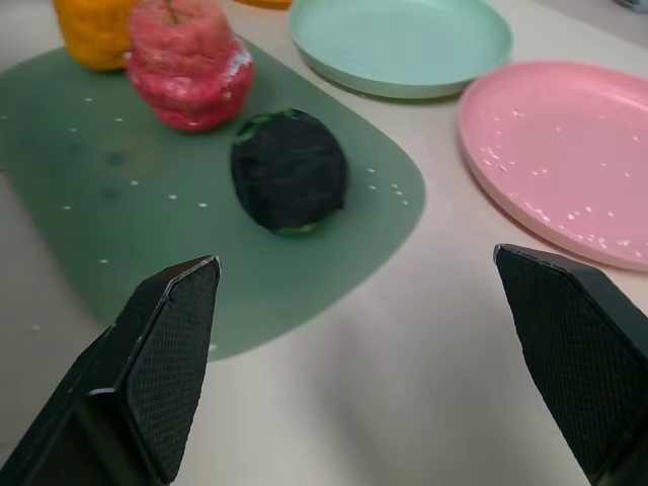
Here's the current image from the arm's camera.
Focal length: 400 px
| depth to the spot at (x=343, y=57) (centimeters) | 34.7 |
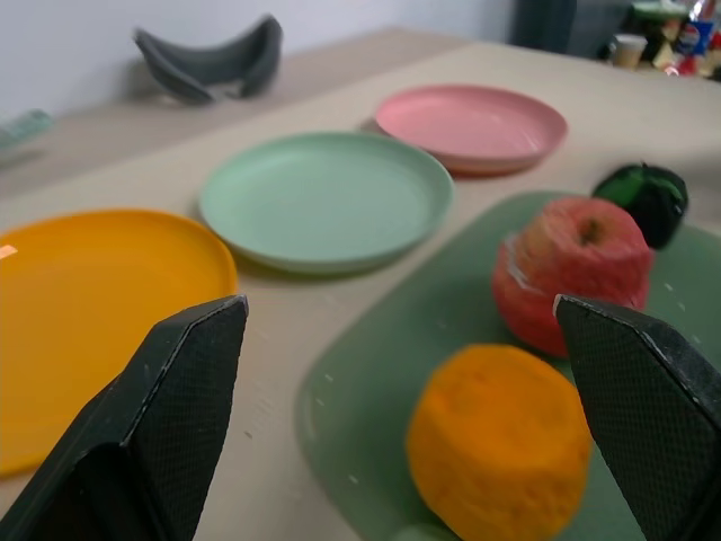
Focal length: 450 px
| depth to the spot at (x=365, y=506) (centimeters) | 17.3 |
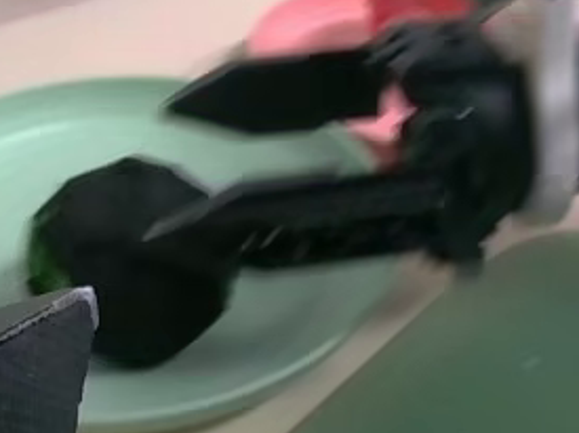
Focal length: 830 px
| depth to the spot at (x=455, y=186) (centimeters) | 21.8 |
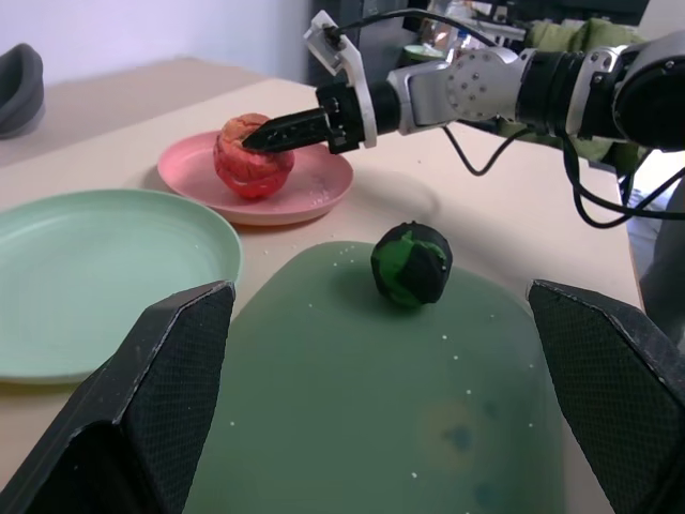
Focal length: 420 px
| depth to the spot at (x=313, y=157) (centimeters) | 47.2 |
